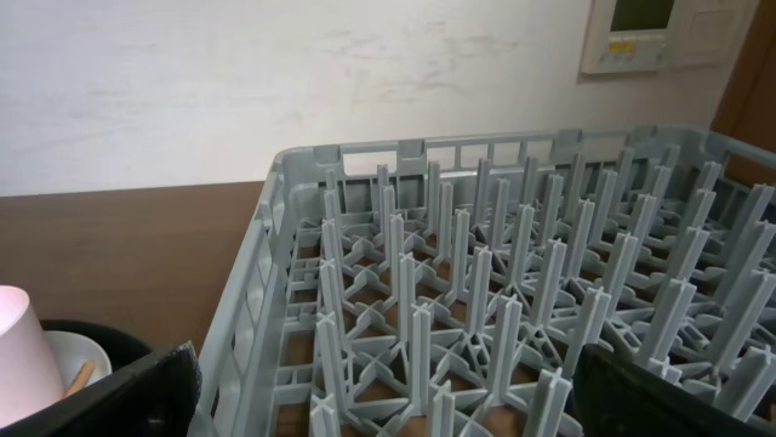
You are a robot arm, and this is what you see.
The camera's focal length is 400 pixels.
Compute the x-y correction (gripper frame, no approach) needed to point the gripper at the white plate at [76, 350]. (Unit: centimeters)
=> left by 22.2 cm, down by 13.2 cm
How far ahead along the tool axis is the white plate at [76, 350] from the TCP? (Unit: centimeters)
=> 14.2 cm
